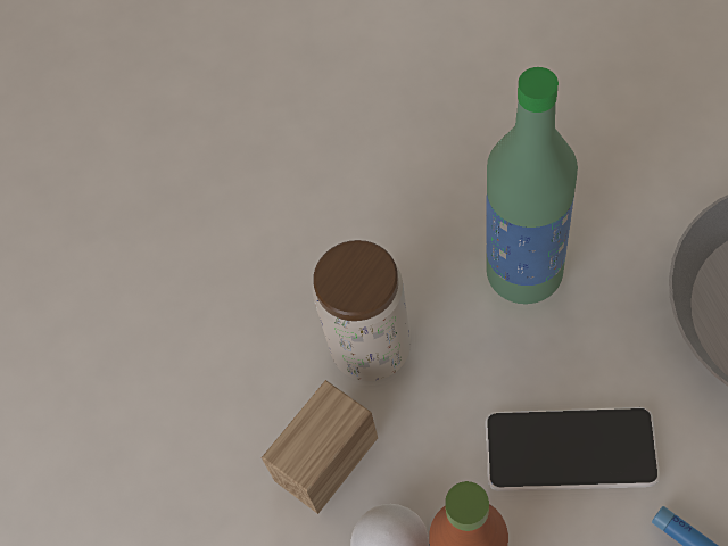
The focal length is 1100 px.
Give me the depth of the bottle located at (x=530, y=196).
89.5 cm
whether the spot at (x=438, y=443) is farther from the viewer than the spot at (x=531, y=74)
yes
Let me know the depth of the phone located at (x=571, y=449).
98.5 cm
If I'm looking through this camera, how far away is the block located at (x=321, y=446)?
94.3 cm
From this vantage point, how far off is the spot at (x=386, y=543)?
90.5 cm
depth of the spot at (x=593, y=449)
98.3 cm
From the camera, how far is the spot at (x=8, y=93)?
124.6 cm
